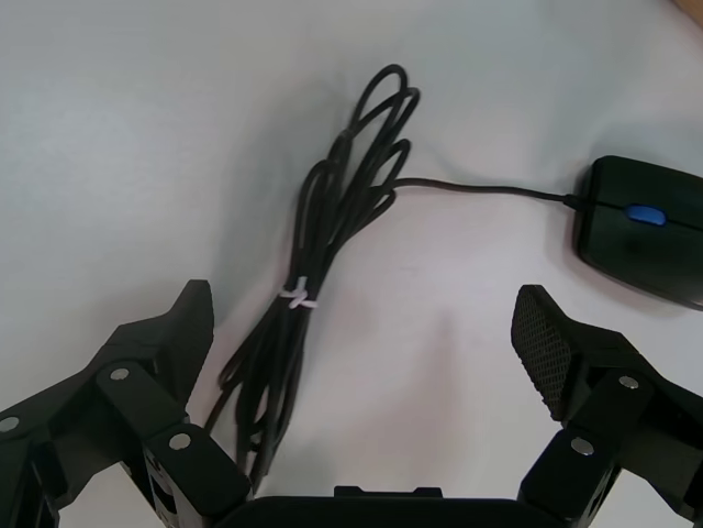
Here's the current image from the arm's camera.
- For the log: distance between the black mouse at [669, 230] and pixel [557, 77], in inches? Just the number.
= 3.5
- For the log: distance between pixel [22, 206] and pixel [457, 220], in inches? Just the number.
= 6.7
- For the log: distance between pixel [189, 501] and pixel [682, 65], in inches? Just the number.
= 12.5
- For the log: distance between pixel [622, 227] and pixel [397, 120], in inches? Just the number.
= 4.7
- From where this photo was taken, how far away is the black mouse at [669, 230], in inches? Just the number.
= 8.9
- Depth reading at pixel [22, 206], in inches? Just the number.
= 6.3
